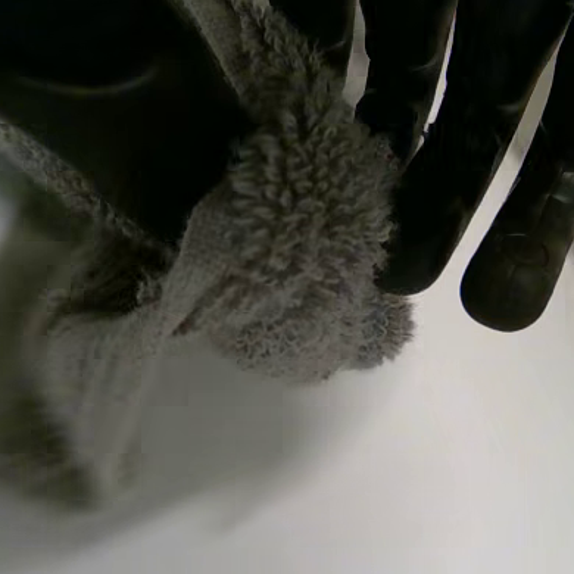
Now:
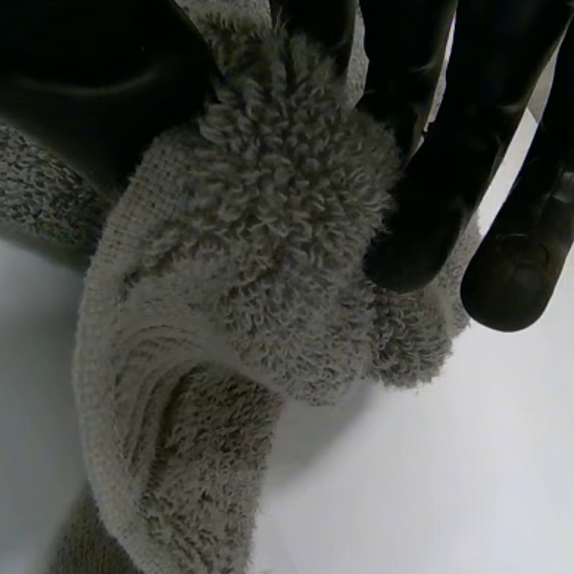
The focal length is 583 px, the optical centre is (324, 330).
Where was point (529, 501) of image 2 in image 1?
[482, 470]
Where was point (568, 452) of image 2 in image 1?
[521, 428]
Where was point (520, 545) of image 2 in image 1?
[472, 510]
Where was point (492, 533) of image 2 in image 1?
[445, 498]
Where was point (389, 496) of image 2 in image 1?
[345, 458]
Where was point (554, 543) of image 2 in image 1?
[505, 511]
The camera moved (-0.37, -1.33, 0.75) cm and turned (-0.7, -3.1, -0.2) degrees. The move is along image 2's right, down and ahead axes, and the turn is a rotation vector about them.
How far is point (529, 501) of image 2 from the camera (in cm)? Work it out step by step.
Same point in image 1: (482, 470)
Lens distortion: small
Corrected for the turn = (482, 470) rotated by (0.7, 3.1, 0.2) degrees = (515, 465)
Shift in y = 465 - 501 = -36 px
Pixels from centre = 465 - 330 = 135 px
Depth = (focal length * move down - pixels from centre * move ahead) / shift = (583 * (-1.33) - 135 * 0.75) / (-36) = (-775.39 - 101.25) / (-36) = -876.64 / (-36) = 24.4 cm
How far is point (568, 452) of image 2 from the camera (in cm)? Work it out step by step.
Same point in image 1: (521, 428)
Lens distortion: small
Corrected for the turn = (521, 428) rotated by (0.7, 3.1, 0.2) degrees = (556, 423)
Shift in y = 423 - 452 = -29 px
Pixels from centre = 423 - 330 = 93 px
Depth = (focal length * move down - pixels from centre * move ahead) / shift = (583 * (-1.33) - 93 * 0.75) / (-29) = (-775.39 - 69.75) / (-29) = -845.14 / (-29) = 29.1 cm
